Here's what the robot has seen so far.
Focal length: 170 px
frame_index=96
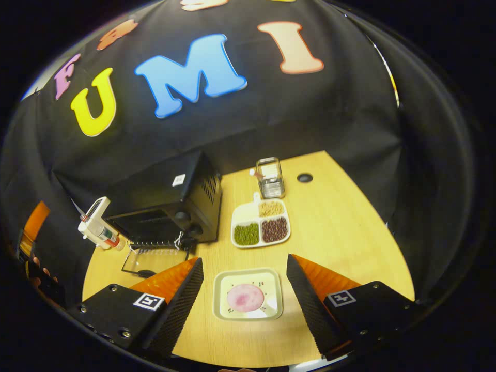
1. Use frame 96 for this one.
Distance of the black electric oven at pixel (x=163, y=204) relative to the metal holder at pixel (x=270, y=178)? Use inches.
~12 in
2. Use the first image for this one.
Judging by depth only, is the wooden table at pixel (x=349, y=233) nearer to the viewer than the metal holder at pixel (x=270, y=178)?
Yes.
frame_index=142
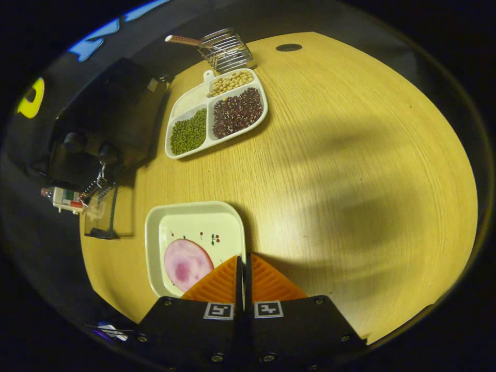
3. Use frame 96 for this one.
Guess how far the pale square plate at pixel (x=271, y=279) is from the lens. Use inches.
That's 12 in.
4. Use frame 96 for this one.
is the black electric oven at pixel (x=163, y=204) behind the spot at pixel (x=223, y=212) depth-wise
No.
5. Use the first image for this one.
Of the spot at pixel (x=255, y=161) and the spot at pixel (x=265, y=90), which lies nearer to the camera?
It looks like the spot at pixel (x=265, y=90) is nearer.
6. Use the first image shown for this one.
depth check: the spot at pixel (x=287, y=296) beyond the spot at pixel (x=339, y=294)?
Yes.
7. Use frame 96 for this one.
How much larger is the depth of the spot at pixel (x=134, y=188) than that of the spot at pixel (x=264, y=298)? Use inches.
My estimate is 6 in.
